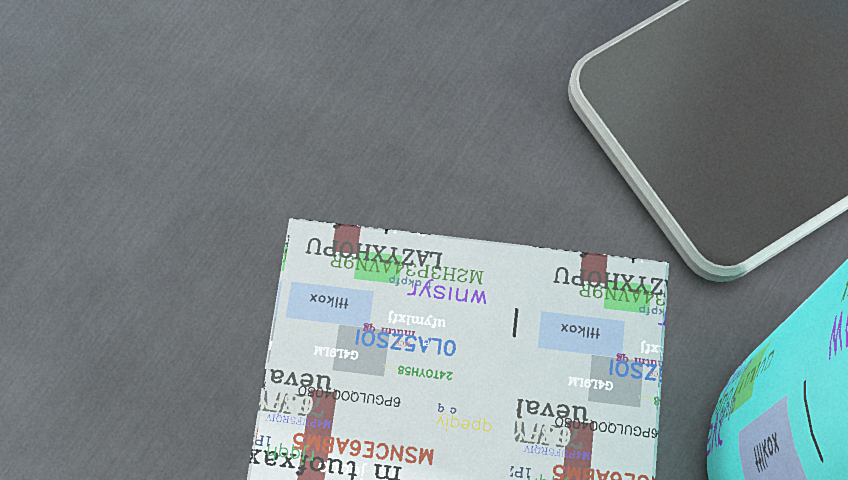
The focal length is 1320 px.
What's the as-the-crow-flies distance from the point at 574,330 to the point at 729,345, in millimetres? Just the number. 49
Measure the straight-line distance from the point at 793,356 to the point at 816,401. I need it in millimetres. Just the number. 19
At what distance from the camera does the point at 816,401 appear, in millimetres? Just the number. 224
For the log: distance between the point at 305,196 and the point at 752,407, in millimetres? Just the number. 125
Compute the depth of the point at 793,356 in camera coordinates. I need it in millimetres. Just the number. 241
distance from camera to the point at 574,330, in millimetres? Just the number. 295
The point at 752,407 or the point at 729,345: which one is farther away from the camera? point at 729,345
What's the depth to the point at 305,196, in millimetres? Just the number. 333
